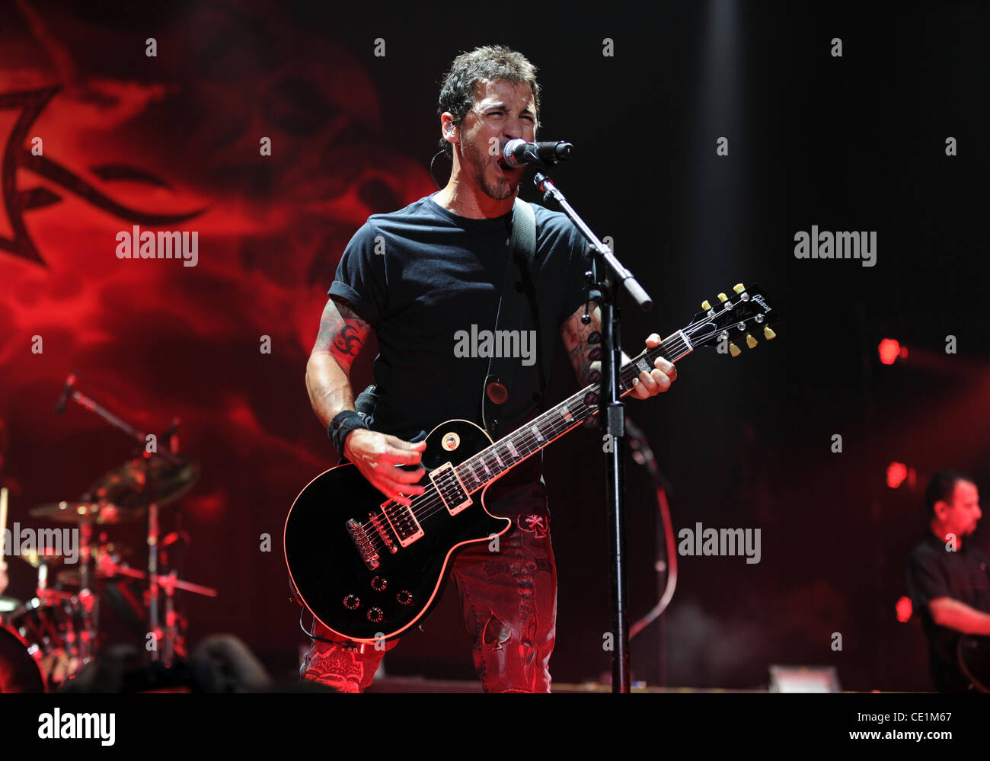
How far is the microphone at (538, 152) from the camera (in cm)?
262.5
